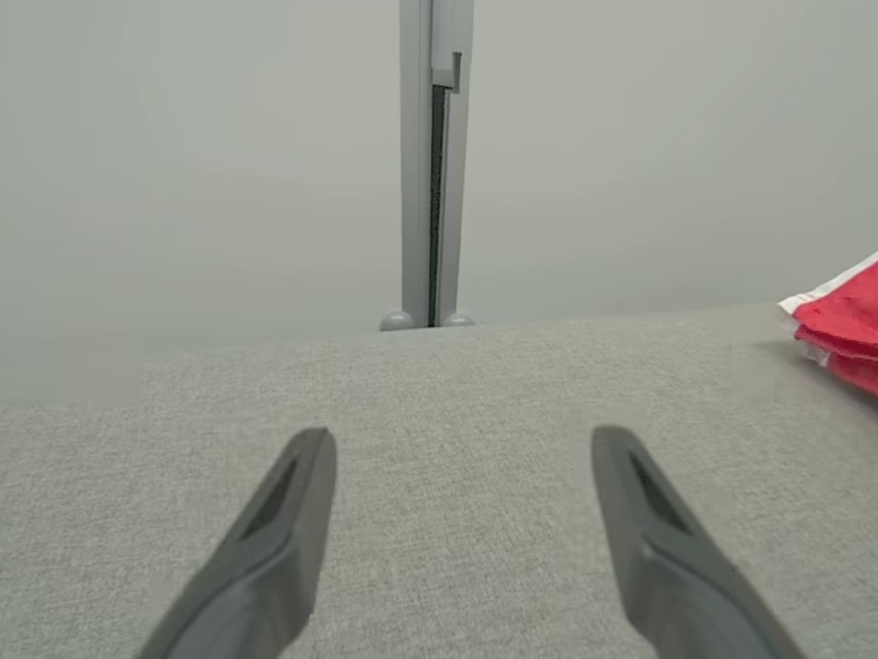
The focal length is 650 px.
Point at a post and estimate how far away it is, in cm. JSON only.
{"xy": [429, 95], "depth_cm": 64.4}
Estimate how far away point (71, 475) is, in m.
0.265
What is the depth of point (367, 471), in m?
0.271
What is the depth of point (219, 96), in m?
0.592
